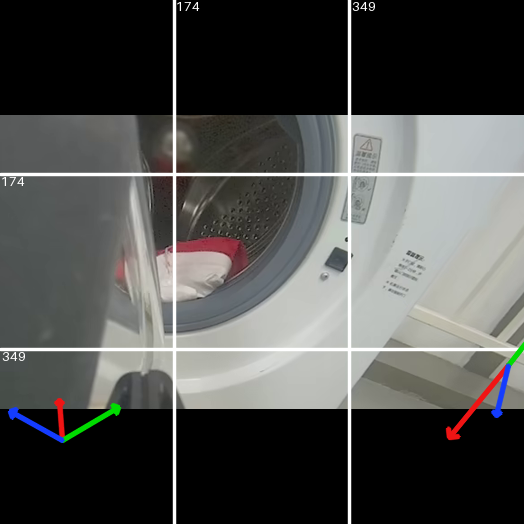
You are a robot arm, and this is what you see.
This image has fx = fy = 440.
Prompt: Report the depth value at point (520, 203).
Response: 136.4cm

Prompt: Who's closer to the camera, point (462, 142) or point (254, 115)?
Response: Point (462, 142)

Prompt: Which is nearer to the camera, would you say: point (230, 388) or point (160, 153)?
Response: Point (230, 388)

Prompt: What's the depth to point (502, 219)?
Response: 137.8cm

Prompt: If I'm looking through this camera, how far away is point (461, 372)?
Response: 154.1cm

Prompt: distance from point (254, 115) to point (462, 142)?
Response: 33.3cm

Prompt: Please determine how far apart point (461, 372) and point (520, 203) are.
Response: 53.1cm

